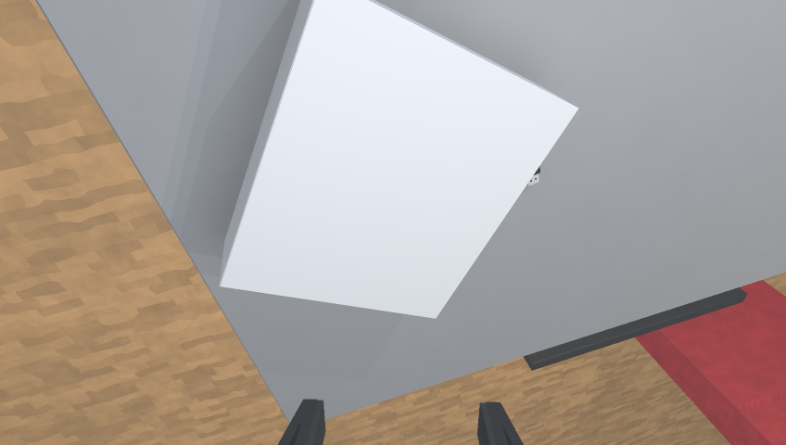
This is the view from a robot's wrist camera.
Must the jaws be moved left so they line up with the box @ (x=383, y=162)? yes
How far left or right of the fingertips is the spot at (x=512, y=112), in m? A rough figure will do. It's 0.08 m right.
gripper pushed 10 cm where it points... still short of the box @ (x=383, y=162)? yes
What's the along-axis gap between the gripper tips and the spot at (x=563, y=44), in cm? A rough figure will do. Close to 32 cm.
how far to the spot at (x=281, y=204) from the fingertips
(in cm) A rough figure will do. I'd put it at 23 cm.
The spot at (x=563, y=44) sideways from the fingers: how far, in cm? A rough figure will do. About 14 cm right, I think.
